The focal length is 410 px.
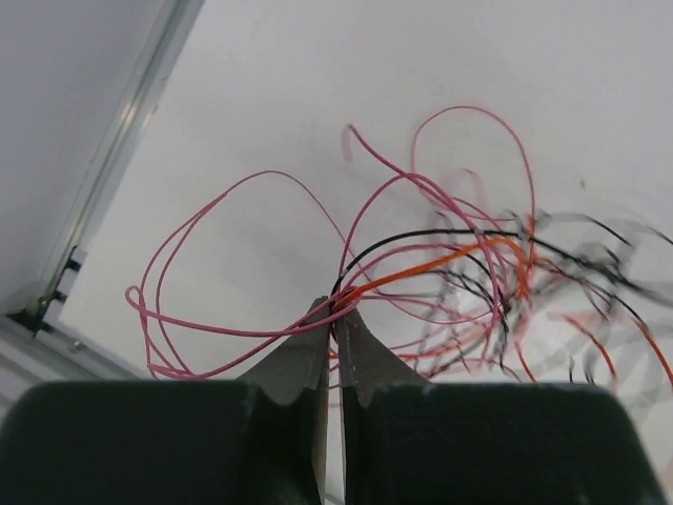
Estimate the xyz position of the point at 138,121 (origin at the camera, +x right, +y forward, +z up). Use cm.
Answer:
(-15.2, 32.7, 11.3)

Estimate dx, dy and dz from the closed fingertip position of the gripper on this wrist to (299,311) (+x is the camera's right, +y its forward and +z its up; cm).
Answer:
(-1.9, 14.9, -1.9)

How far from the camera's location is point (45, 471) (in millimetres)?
29

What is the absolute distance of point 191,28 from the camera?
31.4cm

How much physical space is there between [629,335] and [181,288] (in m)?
0.319

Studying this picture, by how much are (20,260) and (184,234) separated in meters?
0.157

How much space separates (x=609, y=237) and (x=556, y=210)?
0.126 feet

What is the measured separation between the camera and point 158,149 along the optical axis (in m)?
0.309

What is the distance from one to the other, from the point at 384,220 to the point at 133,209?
0.632 feet

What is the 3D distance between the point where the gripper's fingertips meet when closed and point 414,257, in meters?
0.151

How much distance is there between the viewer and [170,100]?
1.001ft

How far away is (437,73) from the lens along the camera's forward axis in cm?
27.3

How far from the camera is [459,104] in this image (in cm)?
27.1

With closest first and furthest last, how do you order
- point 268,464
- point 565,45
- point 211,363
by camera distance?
point 268,464 < point 565,45 < point 211,363

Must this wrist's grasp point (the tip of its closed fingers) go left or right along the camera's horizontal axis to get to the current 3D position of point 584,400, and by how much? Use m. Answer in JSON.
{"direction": "right", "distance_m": 0.021}

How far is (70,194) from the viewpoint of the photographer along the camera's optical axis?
355 mm

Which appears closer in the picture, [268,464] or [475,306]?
[268,464]

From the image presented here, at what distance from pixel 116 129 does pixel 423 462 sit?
0.393 meters

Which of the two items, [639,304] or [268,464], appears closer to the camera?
[268,464]

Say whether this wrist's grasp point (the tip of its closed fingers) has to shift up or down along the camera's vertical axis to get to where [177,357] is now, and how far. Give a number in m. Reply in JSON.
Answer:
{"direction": "down", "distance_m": 0.057}

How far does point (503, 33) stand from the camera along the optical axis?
10.42 inches

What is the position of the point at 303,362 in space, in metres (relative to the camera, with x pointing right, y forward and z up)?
(-0.005, 0.086, -0.021)

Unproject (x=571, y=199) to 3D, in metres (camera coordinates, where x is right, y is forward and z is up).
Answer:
(0.162, 0.264, 0.042)

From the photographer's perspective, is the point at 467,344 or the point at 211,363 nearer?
the point at 467,344

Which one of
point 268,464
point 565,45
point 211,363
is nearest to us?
point 268,464

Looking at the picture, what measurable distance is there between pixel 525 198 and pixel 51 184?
36.4 cm

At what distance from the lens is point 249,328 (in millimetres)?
306
